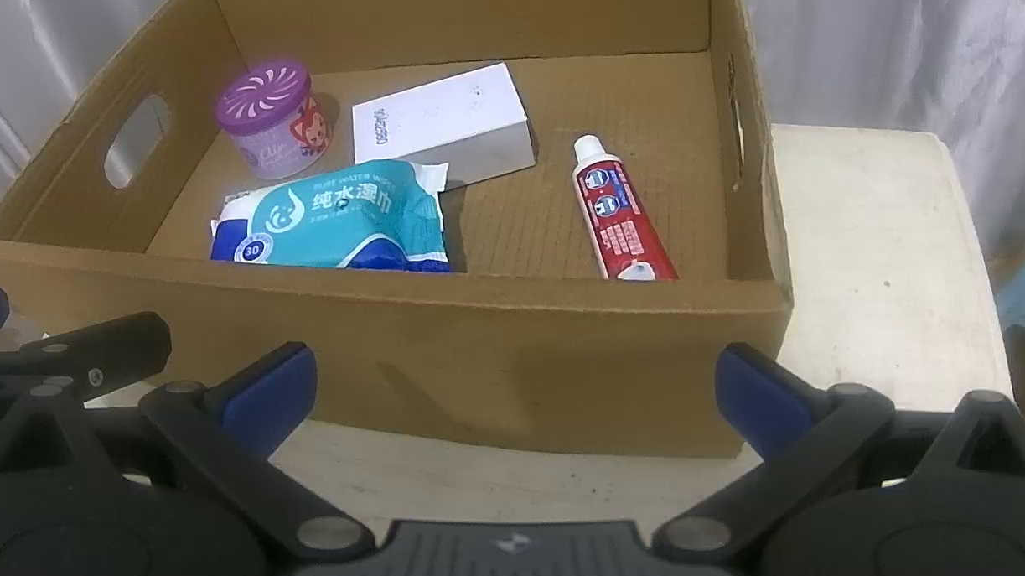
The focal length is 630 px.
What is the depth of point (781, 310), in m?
0.14
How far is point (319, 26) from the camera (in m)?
0.45
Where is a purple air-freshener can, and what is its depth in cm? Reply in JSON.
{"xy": [276, 116], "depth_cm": 36.5}
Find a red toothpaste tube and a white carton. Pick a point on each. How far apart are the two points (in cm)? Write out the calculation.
Red toothpaste tube: at (619, 226), depth ≈ 27.8 cm
White carton: at (441, 126), depth ≈ 30.8 cm
Gap across the image ≈ 9.7 cm
Depth gap = 30.8 − 27.8 = 3.0 cm
Straight-line distance = √(gap across the image² + depth gap²) = √(9.7² + 3.0²) = 10.2 cm
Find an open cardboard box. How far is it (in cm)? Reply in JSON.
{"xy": [470, 351], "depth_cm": 17.3}
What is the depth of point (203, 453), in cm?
7.0
